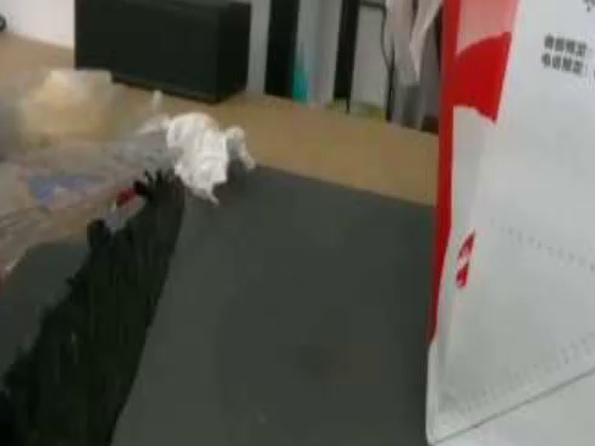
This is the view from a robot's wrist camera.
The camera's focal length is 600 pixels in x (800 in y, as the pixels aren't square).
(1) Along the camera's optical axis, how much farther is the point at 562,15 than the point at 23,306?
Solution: approx. 15.8 cm
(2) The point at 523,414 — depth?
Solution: approx. 27.1 cm
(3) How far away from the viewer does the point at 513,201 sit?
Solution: approx. 26.4 cm
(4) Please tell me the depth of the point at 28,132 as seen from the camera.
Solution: approx. 53.7 cm
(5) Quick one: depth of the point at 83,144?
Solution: approx. 50.0 cm
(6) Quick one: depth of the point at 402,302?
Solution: approx. 42.4 cm
